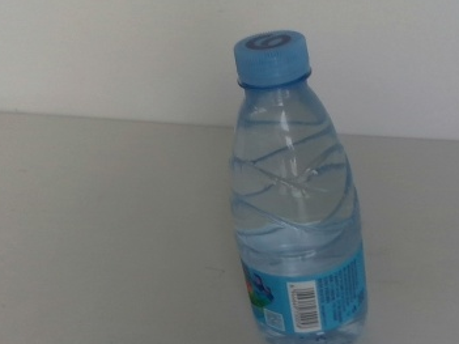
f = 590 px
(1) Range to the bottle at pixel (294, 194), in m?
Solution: 0.263 m
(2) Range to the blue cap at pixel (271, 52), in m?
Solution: 0.242 m
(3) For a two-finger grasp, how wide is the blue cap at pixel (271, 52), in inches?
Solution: 1.2 in
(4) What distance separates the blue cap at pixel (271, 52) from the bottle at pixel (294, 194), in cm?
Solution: 6.1 cm
